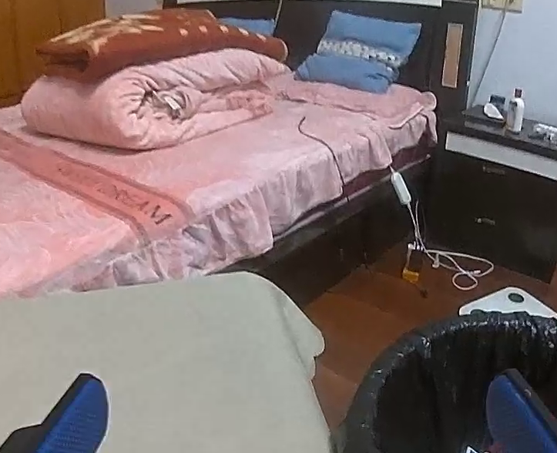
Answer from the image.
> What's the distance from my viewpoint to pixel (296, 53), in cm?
214.3 centimeters
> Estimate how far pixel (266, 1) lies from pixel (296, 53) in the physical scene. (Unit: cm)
35.2 centimeters
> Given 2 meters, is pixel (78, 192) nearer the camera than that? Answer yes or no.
Yes
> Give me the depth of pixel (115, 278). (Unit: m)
0.841 meters
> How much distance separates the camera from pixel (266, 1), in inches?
86.7 inches
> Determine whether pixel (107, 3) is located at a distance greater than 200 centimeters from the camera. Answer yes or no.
Yes
